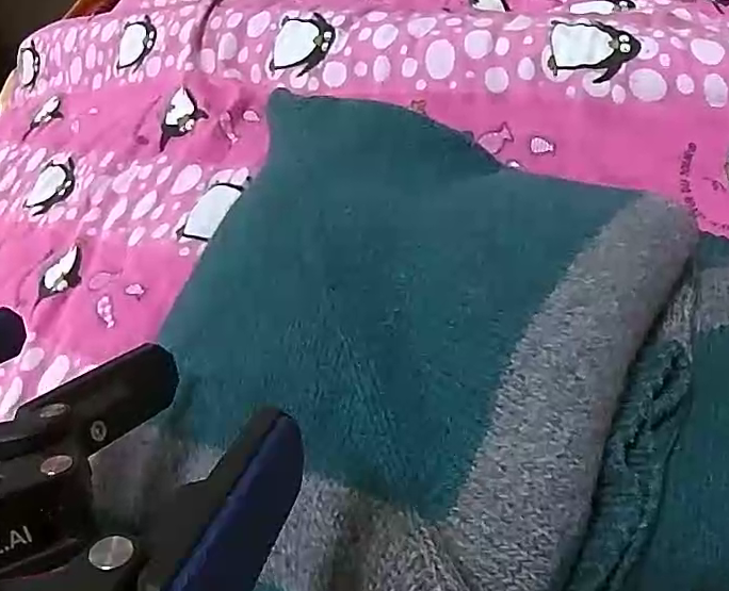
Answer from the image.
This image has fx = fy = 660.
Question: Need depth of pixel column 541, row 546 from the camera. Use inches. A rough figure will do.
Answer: 5in

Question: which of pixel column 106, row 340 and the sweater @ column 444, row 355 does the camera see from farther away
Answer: Pixel column 106, row 340

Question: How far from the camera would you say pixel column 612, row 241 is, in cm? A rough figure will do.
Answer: 17cm

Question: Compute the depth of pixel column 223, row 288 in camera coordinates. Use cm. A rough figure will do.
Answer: 22cm

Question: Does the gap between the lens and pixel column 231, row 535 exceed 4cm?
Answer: Yep

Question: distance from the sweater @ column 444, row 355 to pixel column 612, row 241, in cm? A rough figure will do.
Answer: 6cm

